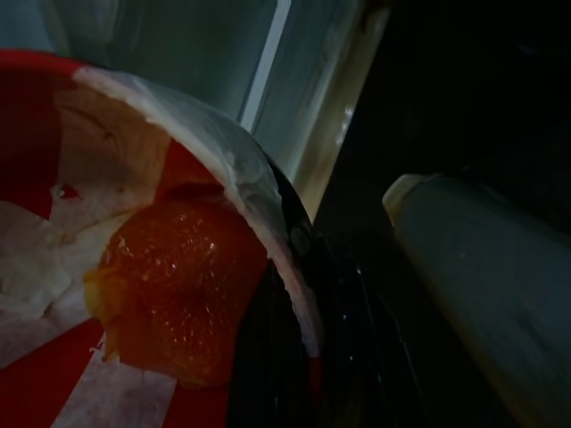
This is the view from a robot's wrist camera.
| the spot at (124, 176) range from camera (cm) | 11.9 |
| depth reading for the spot at (217, 334) (cm) | 11.1 |
| additional distance the spot at (316, 119) beyond the spot at (6, 310) (cm) | 54.2 |
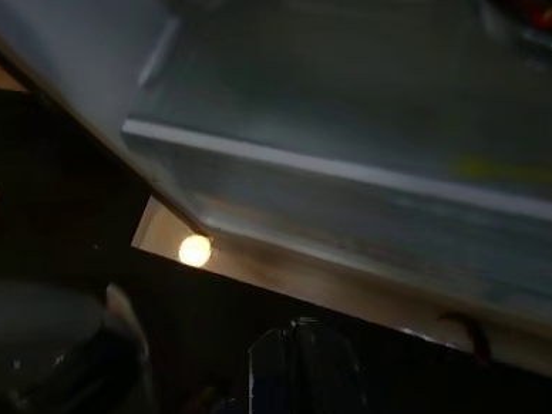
| the spot at (327, 238) range from camera (cm) | 60.7 |
| depth reading for the spot at (177, 9) (cm) | 50.6 |
| additional distance the spot at (308, 299) beyond the spot at (300, 161) (cm) | 36.1 |
